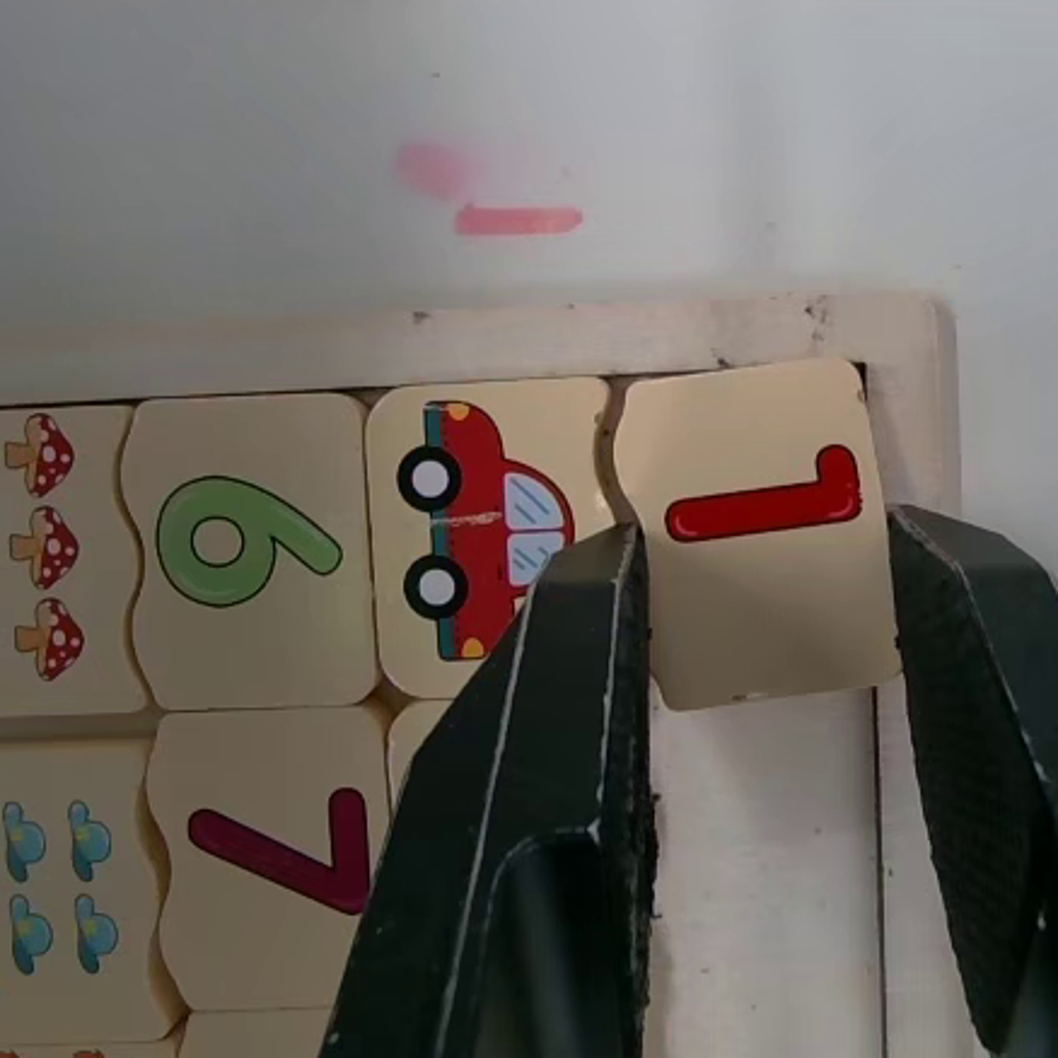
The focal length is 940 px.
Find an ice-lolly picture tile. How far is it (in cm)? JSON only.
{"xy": [245, 486], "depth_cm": 10.6}
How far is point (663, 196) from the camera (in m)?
0.107
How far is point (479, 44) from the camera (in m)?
0.107
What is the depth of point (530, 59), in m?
0.107
